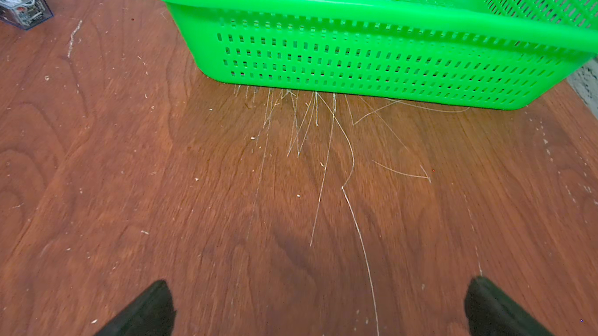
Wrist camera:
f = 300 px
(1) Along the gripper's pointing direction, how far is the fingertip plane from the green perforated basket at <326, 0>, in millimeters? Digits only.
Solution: 111
